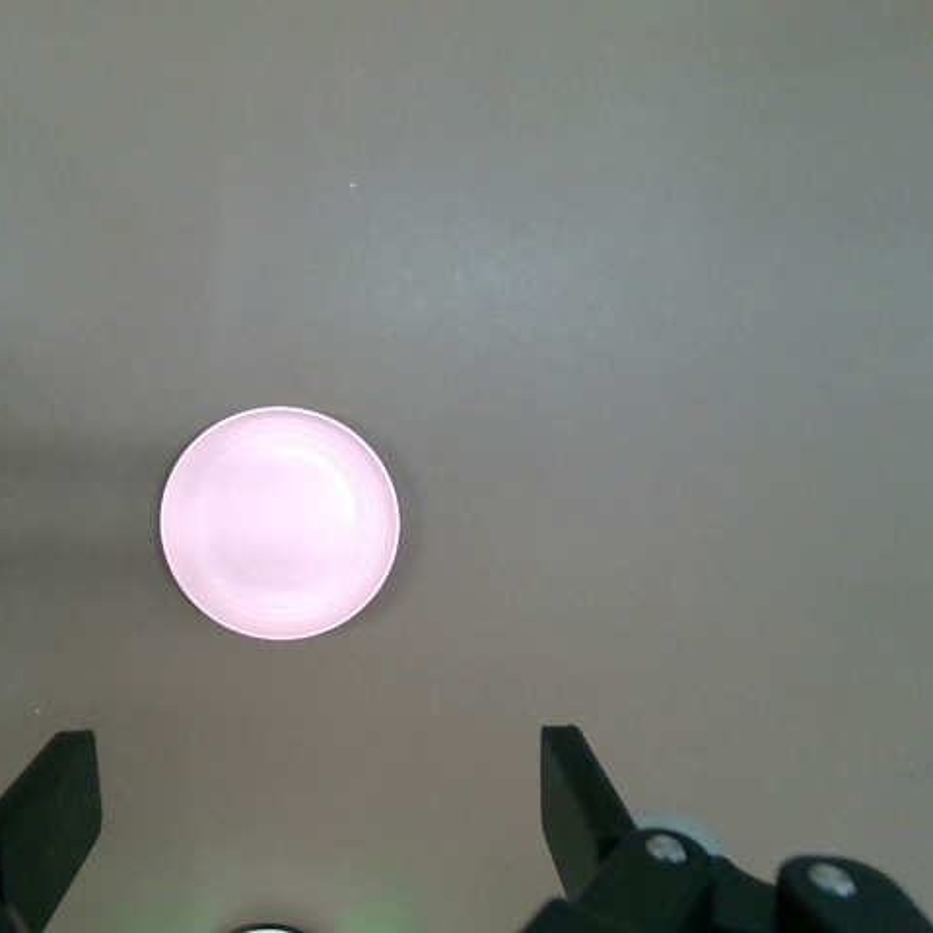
Q: Confirm or deny: the pink plate is wider than 30 centimeters.
a) Yes
b) No
A: b
Q: Please report the distance between the lens and the pink plate.
a) 30 centimeters
b) 93 centimeters
c) 64 centimeters
d) 44 centimeters
A: c
